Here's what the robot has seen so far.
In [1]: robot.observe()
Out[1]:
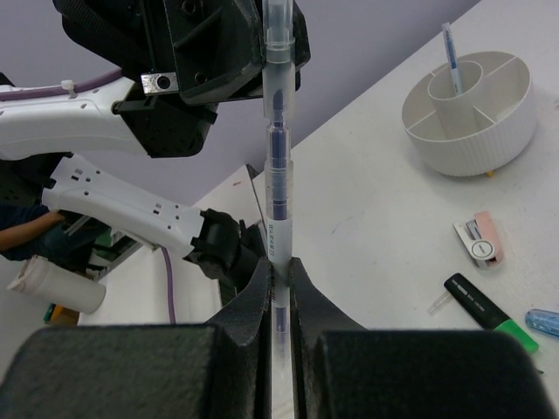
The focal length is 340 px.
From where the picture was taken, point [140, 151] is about 319 mm away.
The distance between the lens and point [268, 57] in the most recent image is 97 mm.
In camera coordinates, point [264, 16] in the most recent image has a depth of 95 mm.
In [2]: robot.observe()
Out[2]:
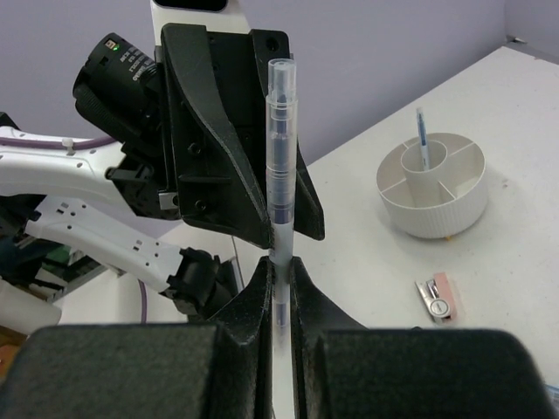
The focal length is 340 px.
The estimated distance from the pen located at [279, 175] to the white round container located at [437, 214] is 393 mm.
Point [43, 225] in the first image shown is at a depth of 1521 mm.
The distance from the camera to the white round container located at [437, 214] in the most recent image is 450 mm.
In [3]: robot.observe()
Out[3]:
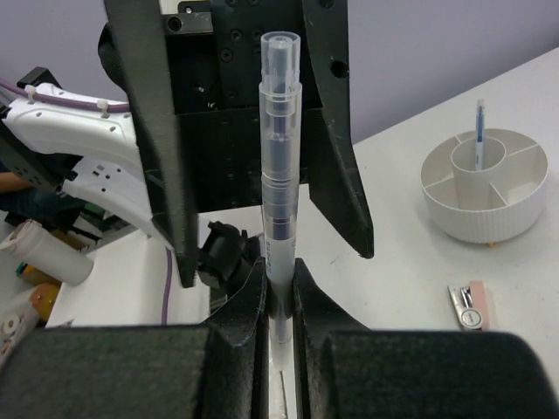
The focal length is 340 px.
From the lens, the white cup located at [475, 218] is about 416 mm away.
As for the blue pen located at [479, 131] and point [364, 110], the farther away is point [364, 110].
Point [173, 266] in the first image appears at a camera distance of 764 mm.
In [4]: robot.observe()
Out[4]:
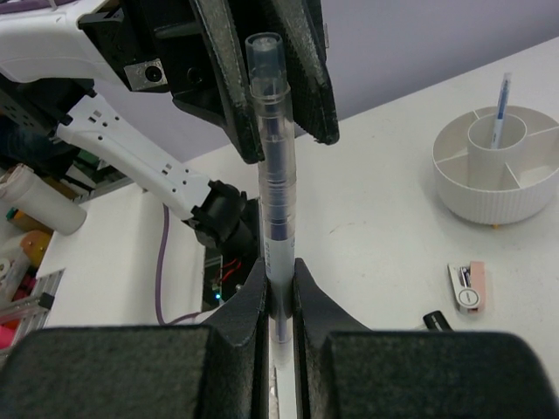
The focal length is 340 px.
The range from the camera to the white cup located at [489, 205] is 412 mm.
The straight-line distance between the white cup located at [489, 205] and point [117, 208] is 787 mm.
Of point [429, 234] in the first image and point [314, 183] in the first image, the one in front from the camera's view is point [429, 234] in the first image.
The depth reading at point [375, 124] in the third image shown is 756 mm.
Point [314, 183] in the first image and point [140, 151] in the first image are 373 mm apart.
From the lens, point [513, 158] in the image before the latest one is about 431 mm away.
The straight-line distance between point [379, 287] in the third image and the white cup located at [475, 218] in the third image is 165 mm.
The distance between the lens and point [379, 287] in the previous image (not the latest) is 508 mm.
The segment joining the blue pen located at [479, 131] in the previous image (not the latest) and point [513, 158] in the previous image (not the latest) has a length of 55 mm.
